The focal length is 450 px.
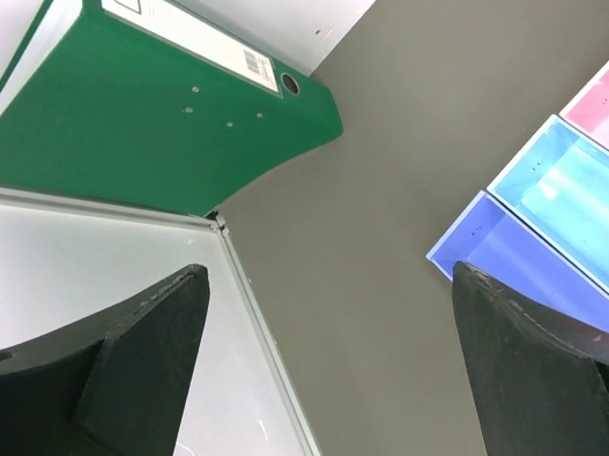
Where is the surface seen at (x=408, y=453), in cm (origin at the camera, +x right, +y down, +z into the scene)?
(10.6, 22.8, 45.7)

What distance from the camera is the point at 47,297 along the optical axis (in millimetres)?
505

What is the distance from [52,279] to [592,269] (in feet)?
1.796

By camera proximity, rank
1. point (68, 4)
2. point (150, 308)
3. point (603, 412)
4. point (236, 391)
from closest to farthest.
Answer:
point (603, 412) < point (150, 308) < point (68, 4) < point (236, 391)

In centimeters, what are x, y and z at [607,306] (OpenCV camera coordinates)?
(24.6, 6.4, 35.5)

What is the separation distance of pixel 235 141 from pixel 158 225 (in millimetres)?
223

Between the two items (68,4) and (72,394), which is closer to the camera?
(72,394)

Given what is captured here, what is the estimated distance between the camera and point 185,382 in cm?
13.0

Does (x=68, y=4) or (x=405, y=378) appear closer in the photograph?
(x=68, y=4)

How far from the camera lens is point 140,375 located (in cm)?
10.1

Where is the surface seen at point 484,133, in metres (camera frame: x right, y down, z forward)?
(0.180, -0.095, 0.439)

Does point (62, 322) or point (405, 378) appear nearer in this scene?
point (405, 378)

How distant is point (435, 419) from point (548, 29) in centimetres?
39.2

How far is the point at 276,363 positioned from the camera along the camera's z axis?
1.985 ft

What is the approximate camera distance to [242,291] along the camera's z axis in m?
0.693

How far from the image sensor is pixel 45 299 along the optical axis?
502 millimetres

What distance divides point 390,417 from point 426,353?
8.2 centimetres

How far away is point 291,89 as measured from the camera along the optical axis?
502 millimetres

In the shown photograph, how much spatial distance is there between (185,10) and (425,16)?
265mm

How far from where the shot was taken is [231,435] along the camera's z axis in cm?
54.9

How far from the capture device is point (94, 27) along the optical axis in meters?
0.340

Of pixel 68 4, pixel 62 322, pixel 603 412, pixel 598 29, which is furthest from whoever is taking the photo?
pixel 62 322

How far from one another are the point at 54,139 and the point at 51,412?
1.489 ft
